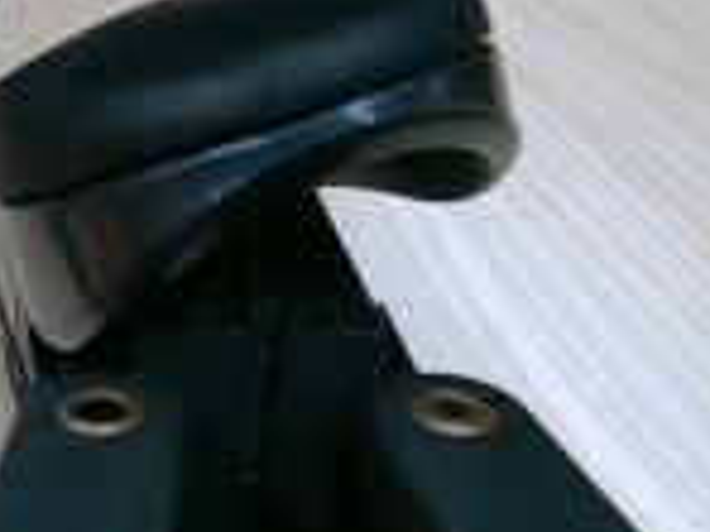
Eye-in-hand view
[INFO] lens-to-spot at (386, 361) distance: 8.4 centimeters
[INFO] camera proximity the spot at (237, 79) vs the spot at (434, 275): The spot at (237, 79)
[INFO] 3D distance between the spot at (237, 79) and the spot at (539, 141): 27.1 centimeters
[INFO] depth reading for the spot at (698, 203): 33.0 centimeters
